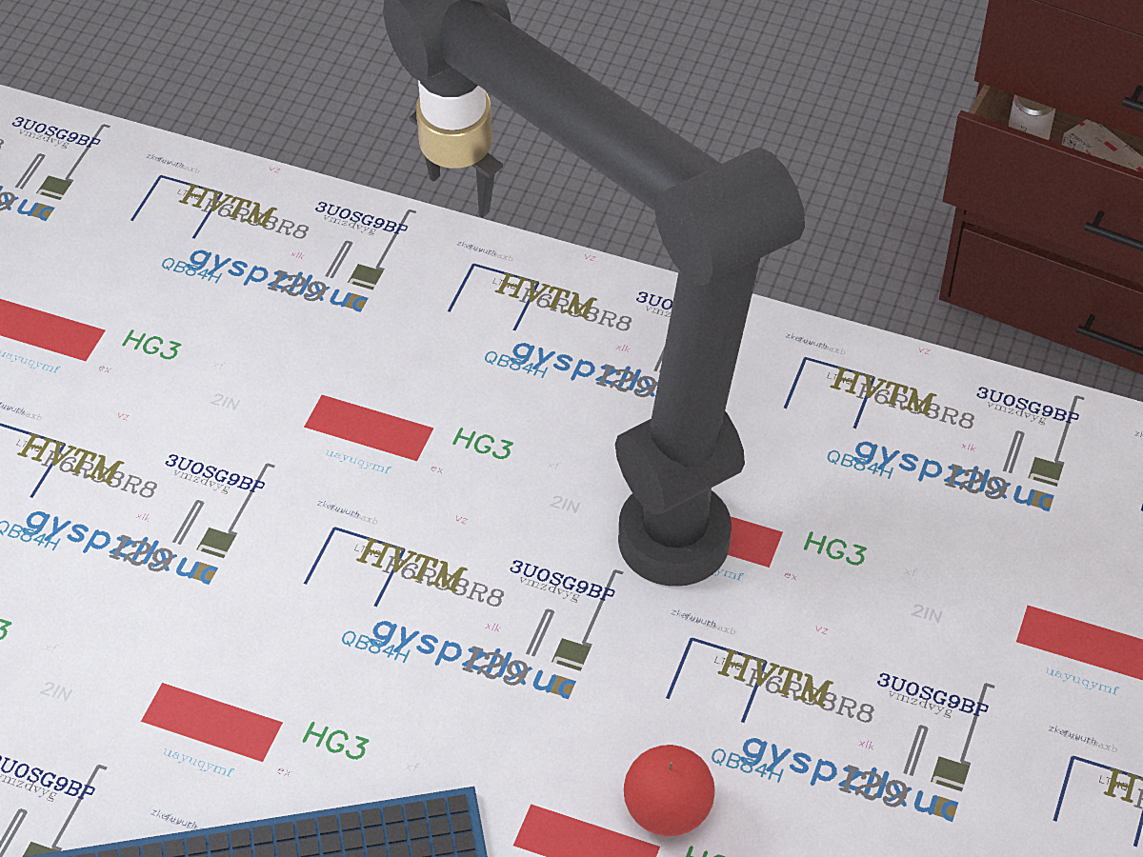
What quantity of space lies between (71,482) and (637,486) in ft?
1.847

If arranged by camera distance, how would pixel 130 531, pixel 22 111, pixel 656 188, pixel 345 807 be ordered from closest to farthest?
1. pixel 656 188
2. pixel 345 807
3. pixel 130 531
4. pixel 22 111

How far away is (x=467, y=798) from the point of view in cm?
218.4

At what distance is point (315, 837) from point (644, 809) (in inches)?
11.25

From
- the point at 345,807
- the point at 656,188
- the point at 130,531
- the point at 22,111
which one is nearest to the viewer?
the point at 656,188

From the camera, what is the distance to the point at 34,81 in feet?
12.461

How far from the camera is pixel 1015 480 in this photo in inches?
95.26

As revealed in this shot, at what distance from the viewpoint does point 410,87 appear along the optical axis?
12.451ft

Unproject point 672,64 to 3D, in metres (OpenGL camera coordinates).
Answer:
(0.156, 0.559, -3.829)

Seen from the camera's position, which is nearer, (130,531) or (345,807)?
(345,807)

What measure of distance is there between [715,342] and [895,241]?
1603 mm

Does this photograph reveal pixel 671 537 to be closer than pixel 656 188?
No

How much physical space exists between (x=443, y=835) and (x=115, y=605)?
40.0 centimetres

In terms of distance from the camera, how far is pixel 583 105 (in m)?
2.059

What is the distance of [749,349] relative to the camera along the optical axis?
251.9cm

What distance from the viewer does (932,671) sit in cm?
228.4

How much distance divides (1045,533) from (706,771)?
0.452m

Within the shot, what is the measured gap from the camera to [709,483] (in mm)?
2245

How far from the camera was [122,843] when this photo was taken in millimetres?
2155

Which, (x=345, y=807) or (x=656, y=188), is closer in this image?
(x=656, y=188)

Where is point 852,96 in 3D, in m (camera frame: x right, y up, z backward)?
(0.426, 0.504, -3.788)

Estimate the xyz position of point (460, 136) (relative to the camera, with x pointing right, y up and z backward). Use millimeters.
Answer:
(-104, 273, -2336)

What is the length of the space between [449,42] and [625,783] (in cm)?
66.6
